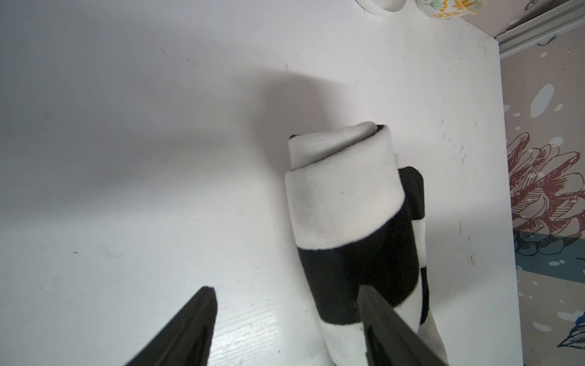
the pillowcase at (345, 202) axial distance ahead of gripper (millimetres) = 50
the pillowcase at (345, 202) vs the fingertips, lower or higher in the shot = higher
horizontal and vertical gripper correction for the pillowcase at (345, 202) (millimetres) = right by 36, up by 15
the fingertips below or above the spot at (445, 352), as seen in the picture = above
